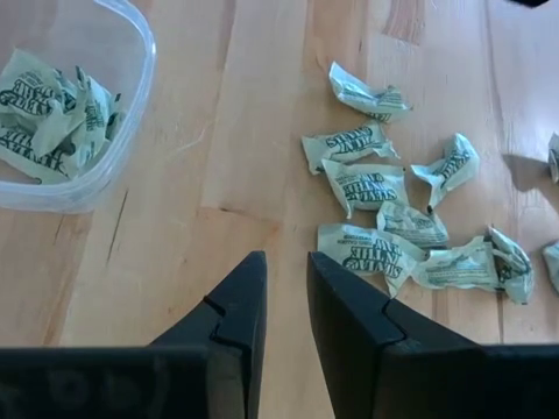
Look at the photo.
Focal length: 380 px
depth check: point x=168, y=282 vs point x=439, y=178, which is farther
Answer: point x=439, y=178
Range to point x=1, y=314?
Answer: 5.7 inches
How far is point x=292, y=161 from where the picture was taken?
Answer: 8.1 inches
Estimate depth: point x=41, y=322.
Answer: 5.9 inches
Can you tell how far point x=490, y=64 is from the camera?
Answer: 11.0 inches
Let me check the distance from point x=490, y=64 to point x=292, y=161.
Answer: 7.0 inches
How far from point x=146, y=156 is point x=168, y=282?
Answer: 2.4 inches
